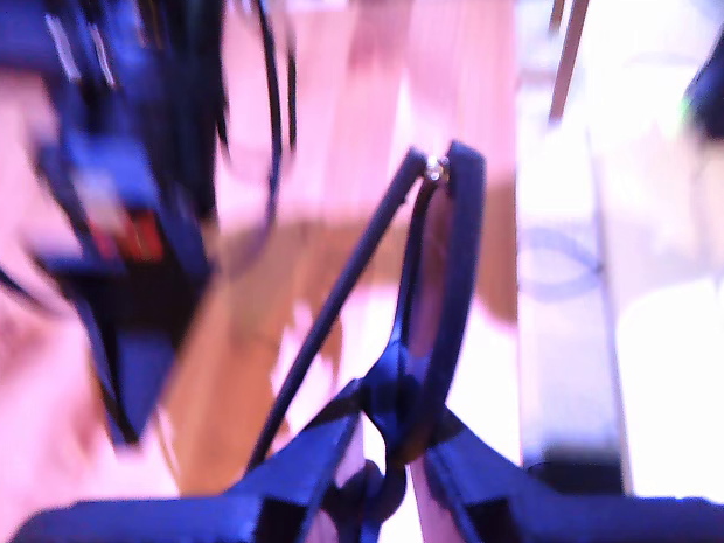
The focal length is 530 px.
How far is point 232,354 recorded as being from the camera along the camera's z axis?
0.307 m

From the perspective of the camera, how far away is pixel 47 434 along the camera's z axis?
298 millimetres

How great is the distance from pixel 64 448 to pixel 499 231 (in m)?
0.278

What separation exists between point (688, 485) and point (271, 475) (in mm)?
228

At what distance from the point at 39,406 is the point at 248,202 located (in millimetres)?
175

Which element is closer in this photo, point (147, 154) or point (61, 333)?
point (147, 154)

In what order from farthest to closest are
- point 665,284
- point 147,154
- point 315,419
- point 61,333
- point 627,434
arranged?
point 61,333 → point 665,284 → point 627,434 → point 147,154 → point 315,419

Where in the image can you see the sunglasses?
(434, 297)

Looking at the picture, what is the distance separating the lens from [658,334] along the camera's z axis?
271 mm

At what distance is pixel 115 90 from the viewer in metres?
0.180

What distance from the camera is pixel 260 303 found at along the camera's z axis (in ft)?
1.055

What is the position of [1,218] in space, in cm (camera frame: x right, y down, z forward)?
(-26.1, -3.8, 38.7)

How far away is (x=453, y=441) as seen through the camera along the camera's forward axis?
0.313 ft

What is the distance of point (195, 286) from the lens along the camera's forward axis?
0.193 meters

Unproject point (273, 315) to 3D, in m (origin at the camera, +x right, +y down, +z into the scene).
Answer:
(-0.053, 0.027, 0.316)

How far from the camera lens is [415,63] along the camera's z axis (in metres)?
0.411

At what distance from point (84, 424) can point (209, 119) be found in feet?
0.651

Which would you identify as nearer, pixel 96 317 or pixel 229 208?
pixel 96 317
